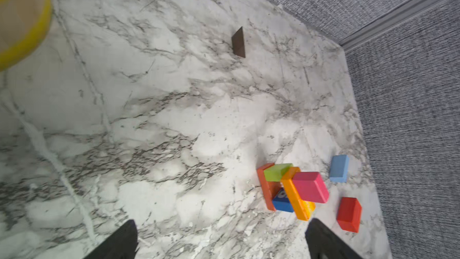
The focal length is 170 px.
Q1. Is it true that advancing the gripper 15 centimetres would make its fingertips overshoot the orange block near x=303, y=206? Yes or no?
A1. Yes.

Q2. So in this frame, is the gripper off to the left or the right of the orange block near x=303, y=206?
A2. Left.

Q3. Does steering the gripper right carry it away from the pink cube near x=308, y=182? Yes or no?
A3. No.

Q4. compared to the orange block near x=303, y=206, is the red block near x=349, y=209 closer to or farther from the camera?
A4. Farther.

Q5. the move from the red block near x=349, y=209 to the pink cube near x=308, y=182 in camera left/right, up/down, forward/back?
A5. Left by 17.3 centimetres / up by 10.0 centimetres / back by 16.9 centimetres.

